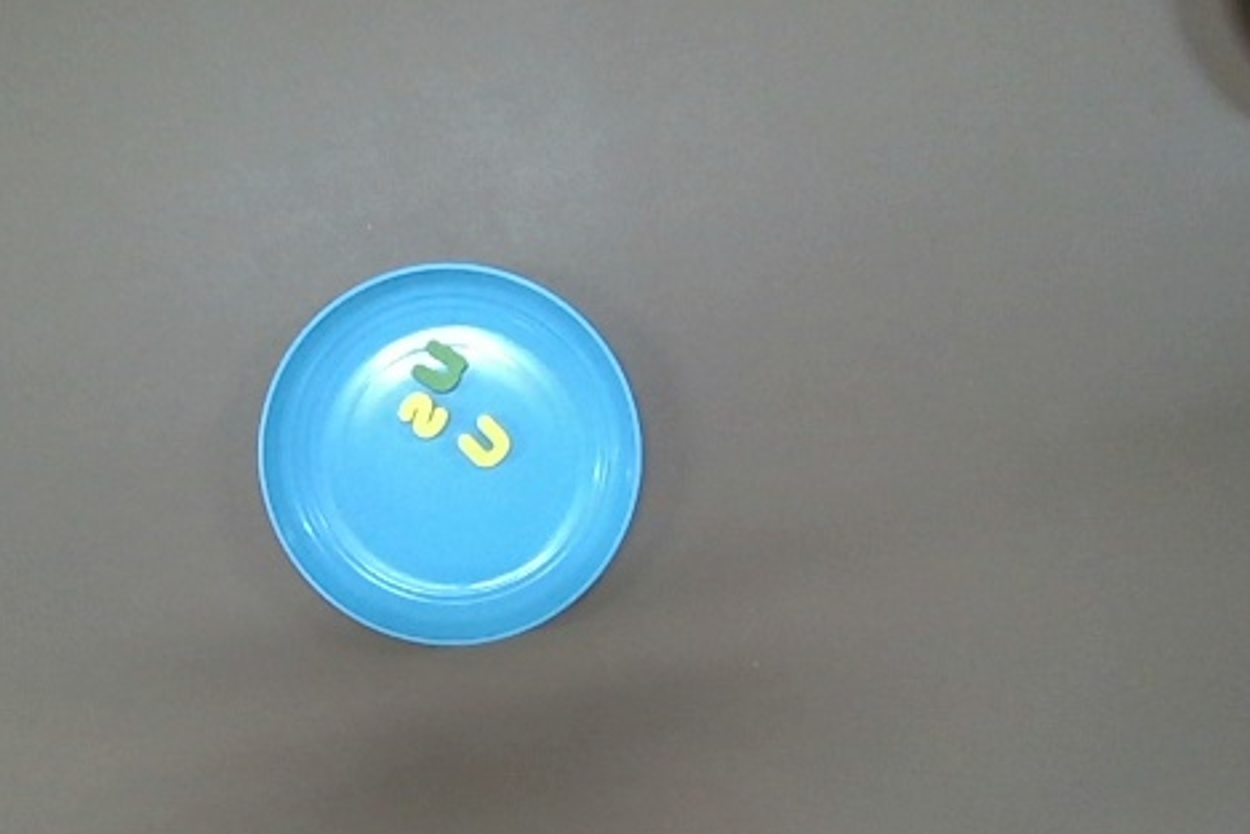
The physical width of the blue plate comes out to 7.8 inches.
